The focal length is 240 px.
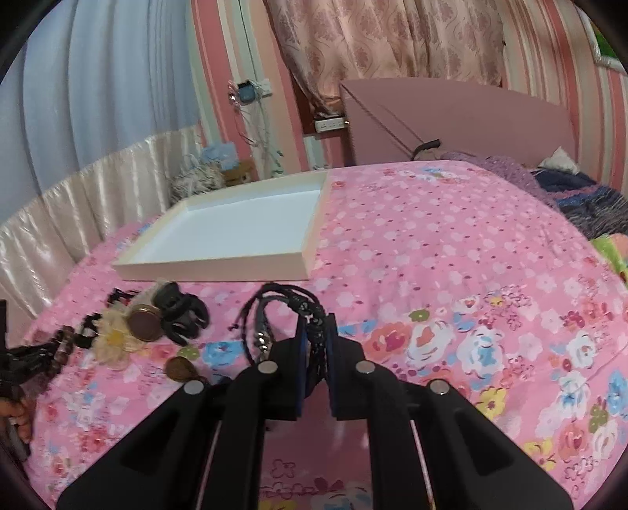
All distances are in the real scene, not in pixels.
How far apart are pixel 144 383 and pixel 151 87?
0.937 metres

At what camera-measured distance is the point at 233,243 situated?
31.8 centimetres

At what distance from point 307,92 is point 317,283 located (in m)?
1.150

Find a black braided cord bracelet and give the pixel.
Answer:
(293,298)

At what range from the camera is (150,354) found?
17.9cm

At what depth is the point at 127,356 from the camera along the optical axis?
0.176 m

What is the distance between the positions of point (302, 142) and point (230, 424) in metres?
1.308

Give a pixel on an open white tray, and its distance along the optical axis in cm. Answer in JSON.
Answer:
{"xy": [220, 267], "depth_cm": 23.3}

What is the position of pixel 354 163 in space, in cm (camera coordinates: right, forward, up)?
(20.2, 112.8, 47.1)

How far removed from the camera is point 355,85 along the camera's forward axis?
3.101 ft

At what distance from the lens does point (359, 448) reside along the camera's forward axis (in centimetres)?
10.0

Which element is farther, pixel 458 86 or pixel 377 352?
pixel 458 86

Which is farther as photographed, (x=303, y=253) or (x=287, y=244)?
(x=287, y=244)

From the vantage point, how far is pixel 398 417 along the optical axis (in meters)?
0.050

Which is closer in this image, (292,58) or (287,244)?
(287,244)

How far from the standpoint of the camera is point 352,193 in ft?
1.198

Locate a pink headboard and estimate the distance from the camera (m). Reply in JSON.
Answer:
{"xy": [451, 122], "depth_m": 0.982}

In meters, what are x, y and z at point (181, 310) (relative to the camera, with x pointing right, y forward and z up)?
(-0.107, 0.173, -0.042)

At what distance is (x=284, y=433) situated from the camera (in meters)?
0.115

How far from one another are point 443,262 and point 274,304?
0.533 ft
